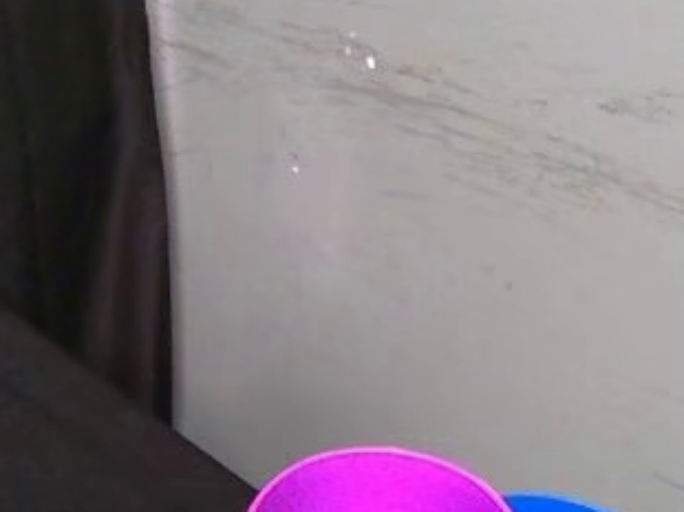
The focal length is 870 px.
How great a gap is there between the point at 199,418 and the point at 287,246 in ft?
1.040

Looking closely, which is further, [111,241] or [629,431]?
[111,241]

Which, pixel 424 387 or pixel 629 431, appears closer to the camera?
pixel 629 431

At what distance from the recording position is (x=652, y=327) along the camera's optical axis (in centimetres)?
58.7

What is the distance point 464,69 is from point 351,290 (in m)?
0.238

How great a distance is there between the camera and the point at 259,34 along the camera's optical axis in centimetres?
80.4

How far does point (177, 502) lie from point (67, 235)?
0.479 meters

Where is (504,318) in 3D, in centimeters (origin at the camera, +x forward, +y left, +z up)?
(67.7, -12.5, -5.0)

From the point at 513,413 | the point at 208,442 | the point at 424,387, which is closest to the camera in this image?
the point at 513,413

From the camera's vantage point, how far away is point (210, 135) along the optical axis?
2.934 ft

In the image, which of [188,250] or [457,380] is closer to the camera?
[457,380]

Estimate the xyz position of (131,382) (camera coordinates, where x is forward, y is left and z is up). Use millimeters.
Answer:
(988, 243, -147)

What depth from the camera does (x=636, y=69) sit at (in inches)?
21.81

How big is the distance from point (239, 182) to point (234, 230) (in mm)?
55

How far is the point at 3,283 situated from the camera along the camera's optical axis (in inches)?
33.79

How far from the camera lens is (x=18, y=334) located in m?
0.637

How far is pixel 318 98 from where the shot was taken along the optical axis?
30.16 inches

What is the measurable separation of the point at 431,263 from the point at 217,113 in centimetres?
29.3

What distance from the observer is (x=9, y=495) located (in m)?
0.476

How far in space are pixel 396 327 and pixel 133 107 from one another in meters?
0.364

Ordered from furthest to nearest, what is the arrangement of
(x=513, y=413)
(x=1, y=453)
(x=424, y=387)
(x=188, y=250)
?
(x=188, y=250) > (x=424, y=387) > (x=513, y=413) > (x=1, y=453)

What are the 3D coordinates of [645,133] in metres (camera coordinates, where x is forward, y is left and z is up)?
(0.558, -0.190, 0.076)

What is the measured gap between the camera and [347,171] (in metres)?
0.762
